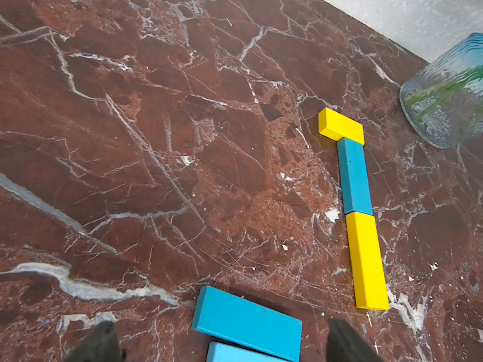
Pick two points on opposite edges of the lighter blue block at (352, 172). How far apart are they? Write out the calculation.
True size ≈ 8.7 cm
Opposite edges: (347, 138), (358, 211)
Size in the image = √((358 - 347)² + (211 - 138)²) = 74 px
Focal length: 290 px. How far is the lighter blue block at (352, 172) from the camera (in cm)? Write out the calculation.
Depth = focal length · true size / size in the image = 290 · 8.7 / 74 = 34.1 cm
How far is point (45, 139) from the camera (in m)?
0.232
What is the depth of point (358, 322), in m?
0.287
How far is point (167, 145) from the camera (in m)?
0.274
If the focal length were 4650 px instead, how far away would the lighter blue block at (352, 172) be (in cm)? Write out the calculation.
Depth = focal length · true size / size in the image = 4650 · 8.7 / 74 = 546.7 cm
